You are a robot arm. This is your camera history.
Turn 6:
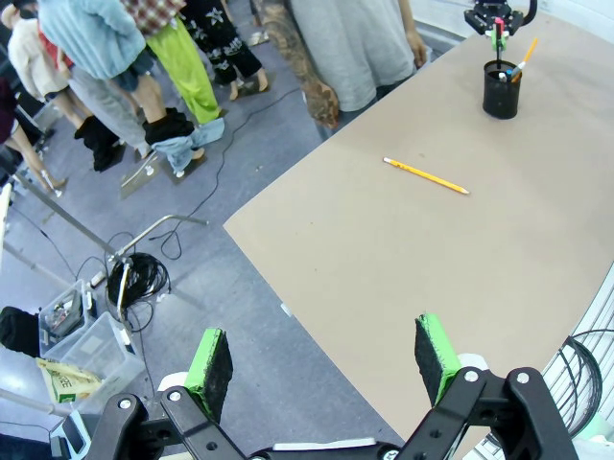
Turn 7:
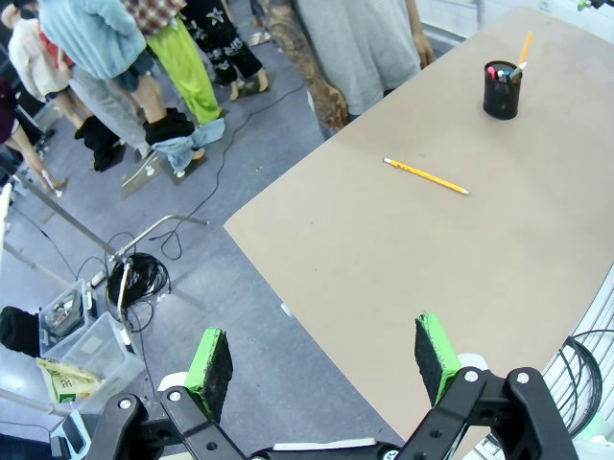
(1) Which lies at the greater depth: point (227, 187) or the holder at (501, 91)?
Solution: Point (227, 187)
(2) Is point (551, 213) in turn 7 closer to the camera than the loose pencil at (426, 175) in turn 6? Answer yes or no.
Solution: Yes
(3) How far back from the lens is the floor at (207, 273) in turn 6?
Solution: 1.78 m
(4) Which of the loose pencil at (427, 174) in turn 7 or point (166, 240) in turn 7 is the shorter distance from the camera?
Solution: The loose pencil at (427, 174) in turn 7
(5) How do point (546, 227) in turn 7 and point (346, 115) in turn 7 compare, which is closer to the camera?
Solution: Point (546, 227) in turn 7
